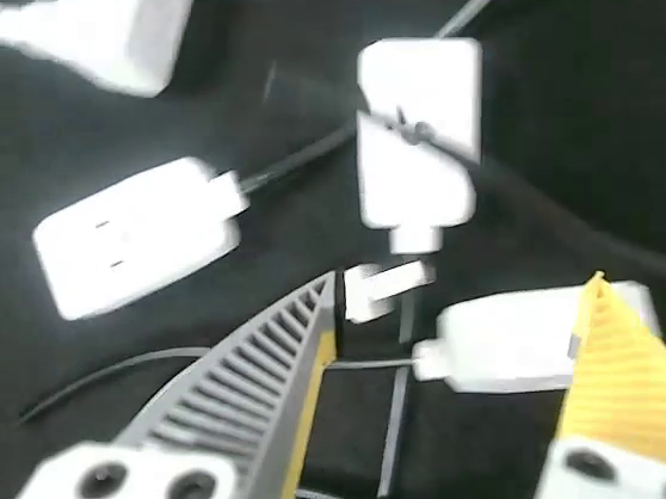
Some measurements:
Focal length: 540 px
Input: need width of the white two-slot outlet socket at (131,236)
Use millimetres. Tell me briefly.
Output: In reality, the white two-slot outlet socket at (131,236) is 31 mm wide.
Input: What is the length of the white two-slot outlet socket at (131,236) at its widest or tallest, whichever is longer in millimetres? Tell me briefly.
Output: Physically, the white two-slot outlet socket at (131,236) is about 57 mm in length.
